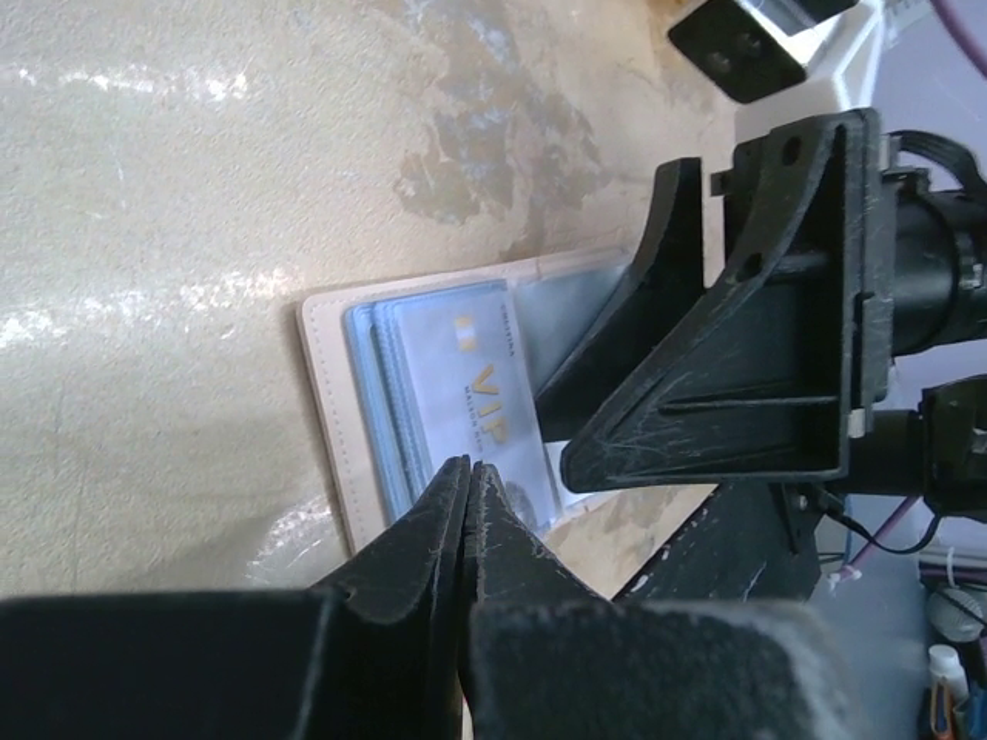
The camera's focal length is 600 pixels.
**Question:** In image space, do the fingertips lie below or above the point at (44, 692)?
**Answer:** above

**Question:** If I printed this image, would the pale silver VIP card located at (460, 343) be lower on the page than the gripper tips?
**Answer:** no

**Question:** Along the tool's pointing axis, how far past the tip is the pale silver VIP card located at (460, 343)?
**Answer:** 5.5 centimeters

